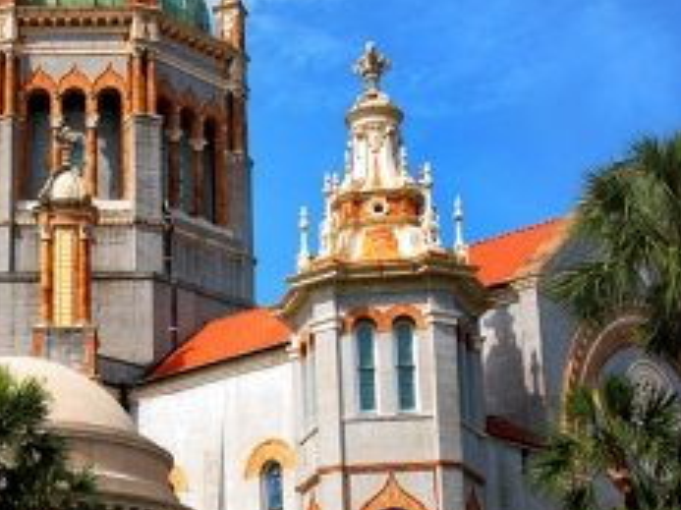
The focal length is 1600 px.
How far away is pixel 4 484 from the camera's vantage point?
110ft

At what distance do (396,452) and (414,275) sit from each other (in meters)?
4.14

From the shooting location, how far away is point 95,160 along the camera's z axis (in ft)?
189

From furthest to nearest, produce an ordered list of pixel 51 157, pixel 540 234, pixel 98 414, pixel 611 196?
pixel 51 157, pixel 540 234, pixel 98 414, pixel 611 196

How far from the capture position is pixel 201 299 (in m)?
58.0

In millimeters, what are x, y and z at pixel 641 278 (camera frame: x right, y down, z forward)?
(6007, 510, 33393)

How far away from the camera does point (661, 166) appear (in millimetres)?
33468

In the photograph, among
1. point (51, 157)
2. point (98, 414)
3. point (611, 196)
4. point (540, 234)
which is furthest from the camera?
point (51, 157)

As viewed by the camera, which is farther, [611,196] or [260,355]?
[260,355]

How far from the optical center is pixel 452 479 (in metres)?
36.5

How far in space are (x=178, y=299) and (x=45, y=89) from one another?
922 centimetres

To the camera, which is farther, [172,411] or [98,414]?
[172,411]

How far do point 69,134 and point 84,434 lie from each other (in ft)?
61.5

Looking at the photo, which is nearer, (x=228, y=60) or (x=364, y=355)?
(x=364, y=355)

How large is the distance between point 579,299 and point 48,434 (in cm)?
1126

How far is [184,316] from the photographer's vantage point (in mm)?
56921

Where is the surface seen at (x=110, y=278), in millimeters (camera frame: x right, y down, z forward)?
(-8028, 793, 55848)

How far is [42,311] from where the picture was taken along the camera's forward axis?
52293 mm

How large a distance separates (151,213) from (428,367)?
21.8 meters

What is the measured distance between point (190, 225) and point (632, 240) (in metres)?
28.1

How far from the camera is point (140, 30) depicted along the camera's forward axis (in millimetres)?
58802

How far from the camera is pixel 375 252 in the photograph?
126ft

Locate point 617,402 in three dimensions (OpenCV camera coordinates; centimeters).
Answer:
(625, 337, 3732)
